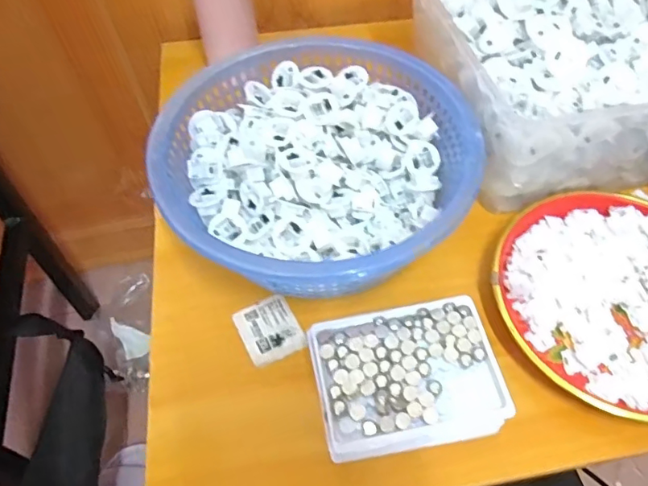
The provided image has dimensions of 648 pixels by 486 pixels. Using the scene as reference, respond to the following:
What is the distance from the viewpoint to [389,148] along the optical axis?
0.503m

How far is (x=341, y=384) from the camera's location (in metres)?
0.367

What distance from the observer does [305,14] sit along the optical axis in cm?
73.3

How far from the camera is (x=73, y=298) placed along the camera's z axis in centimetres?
98.6

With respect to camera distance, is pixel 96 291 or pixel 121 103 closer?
pixel 121 103

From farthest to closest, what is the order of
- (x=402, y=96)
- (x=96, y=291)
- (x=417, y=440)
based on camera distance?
(x=96, y=291)
(x=402, y=96)
(x=417, y=440)

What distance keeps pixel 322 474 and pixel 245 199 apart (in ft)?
0.803

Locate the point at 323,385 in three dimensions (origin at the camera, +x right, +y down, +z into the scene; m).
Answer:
(0.000, 0.103, 0.373)

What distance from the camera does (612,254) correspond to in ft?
1.535

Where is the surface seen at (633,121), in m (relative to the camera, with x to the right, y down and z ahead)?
(0.264, -0.103, 0.428)

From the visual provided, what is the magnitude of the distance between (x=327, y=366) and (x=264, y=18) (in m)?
0.522

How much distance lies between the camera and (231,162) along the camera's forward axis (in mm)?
468

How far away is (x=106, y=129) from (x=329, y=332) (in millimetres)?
612

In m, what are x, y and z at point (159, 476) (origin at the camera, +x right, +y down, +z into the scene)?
(-0.119, 0.170, 0.385)

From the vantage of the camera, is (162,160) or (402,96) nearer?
(162,160)

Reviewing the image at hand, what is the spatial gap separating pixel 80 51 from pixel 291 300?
497 mm

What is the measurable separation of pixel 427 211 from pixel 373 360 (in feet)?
0.508

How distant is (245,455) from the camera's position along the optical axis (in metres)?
0.411

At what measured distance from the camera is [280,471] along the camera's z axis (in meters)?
0.414

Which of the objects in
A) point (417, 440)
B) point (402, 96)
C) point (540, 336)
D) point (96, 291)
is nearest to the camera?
point (417, 440)

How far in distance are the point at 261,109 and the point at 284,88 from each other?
0.116ft

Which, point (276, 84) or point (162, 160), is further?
point (276, 84)

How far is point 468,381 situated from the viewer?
1.226 feet
